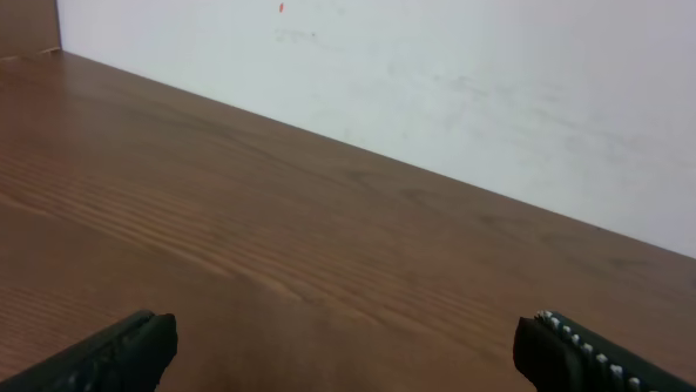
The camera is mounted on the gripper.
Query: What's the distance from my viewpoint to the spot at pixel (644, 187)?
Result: 56.2 cm
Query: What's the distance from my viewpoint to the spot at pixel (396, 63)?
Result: 53.7 cm
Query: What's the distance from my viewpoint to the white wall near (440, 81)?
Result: 53.8 cm
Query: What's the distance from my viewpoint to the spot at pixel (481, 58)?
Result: 51.7 cm
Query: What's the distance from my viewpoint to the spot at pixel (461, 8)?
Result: 49.5 cm
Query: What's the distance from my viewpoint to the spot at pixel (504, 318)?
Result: 36.5 cm
